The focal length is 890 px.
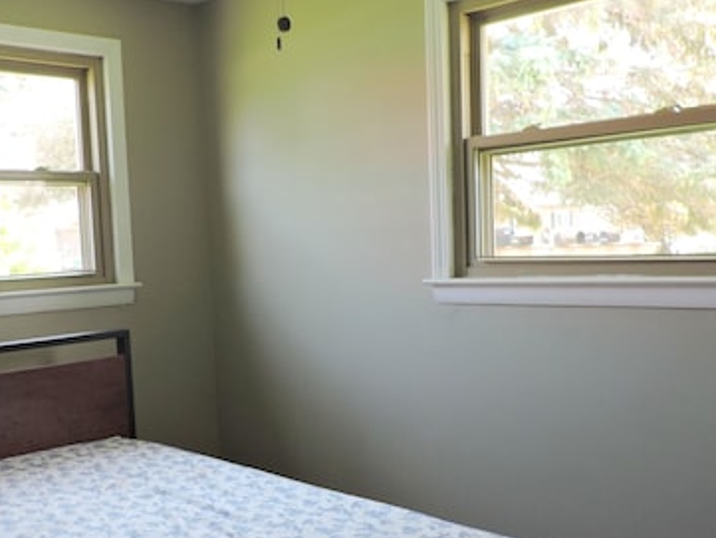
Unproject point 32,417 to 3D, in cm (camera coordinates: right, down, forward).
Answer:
(-107, 49, 284)

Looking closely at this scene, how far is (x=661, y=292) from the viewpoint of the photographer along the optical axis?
2.46 m

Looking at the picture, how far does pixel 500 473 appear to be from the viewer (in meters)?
2.85

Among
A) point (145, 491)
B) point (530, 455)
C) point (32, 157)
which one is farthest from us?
point (32, 157)

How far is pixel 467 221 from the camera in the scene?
9.65ft

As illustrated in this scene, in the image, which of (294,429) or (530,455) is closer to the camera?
(530,455)

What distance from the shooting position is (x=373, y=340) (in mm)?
3171

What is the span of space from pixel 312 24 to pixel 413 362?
1275mm

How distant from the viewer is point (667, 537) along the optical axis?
2501 mm

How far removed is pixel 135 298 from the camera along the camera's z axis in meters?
3.48

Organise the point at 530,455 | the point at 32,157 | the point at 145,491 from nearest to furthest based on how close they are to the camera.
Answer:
the point at 145,491
the point at 530,455
the point at 32,157

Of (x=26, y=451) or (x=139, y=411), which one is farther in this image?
(x=139, y=411)

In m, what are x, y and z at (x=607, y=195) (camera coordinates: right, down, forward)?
(0.72, -0.21, 2.64)

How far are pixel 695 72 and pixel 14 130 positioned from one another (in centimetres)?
228

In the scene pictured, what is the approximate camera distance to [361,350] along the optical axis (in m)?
3.21

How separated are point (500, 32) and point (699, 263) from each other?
962mm

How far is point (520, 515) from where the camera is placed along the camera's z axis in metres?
2.80

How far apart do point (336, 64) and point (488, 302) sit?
40.9 inches

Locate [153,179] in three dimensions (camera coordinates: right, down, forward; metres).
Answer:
(-0.83, -0.36, 3.56)

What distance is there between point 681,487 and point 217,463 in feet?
4.28

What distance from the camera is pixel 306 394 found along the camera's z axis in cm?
340

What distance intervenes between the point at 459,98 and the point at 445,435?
3.63ft

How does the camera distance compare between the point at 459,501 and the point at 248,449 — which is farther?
the point at 248,449
